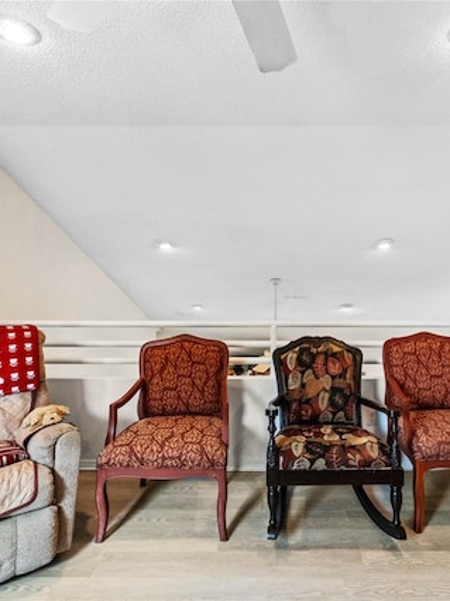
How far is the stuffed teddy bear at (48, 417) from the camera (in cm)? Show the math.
Edges: (21, 423), (70, 411)
Real size ≈ 25.3 cm
Size in the image = √((70 - 21)² + (423 - 411)²) = 50 px
Focal length ≈ 400 px
Distance from the camera = focal length · real size / size in the image = 400 · 25.3 / 50 = 202.4 cm
